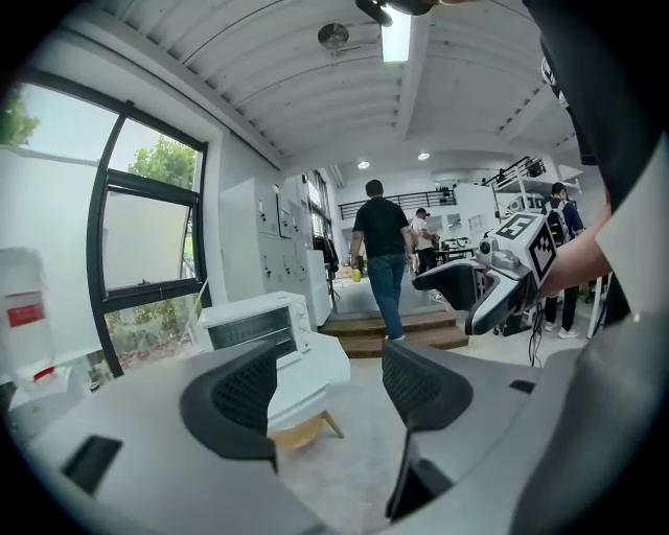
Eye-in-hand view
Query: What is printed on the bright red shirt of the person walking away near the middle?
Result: That person's shirt is black, not red.
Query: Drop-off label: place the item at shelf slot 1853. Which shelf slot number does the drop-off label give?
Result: Slot 1853
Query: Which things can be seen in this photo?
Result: In view are a window, a toaster oven, white lockers, wooden steps, several people, ceiling lights, gripper jaws and a handheld device with black-and-white markers.
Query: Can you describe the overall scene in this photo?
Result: A fisheye view shows a bright indoor workspace with white walls, a white ceiling and a large dark-framed window on the left. Several people are standing or walking further back, near a couple of wooden steps. Dark gripper jaws fill the foreground, with a white toaster oven just beyond them and another handheld gripper device on the right.
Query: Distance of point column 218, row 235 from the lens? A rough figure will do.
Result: 4ft
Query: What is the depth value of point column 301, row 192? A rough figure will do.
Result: 11ft
